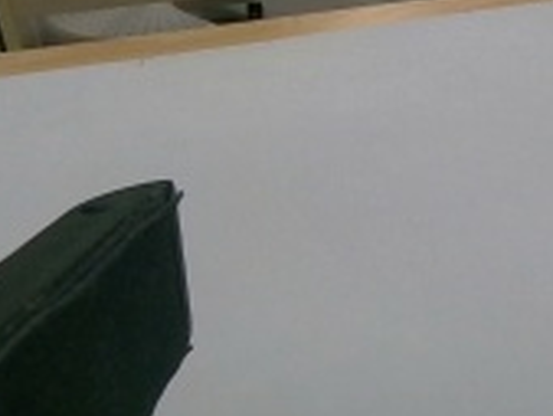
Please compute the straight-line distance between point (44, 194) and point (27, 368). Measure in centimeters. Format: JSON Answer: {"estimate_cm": 24}
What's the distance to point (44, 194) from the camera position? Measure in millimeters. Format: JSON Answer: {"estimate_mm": 305}
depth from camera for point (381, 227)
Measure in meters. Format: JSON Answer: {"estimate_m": 0.26}
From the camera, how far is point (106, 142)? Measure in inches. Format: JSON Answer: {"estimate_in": 13}
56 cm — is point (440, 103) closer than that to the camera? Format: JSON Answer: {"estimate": true}
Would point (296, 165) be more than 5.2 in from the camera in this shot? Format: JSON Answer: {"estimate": true}
